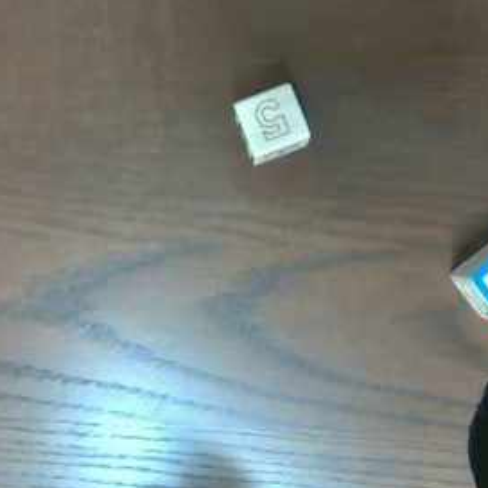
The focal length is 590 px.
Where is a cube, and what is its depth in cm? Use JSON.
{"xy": [268, 113], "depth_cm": 28.7}
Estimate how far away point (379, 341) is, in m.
0.30
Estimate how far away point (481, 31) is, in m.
0.31
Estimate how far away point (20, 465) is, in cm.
31.6
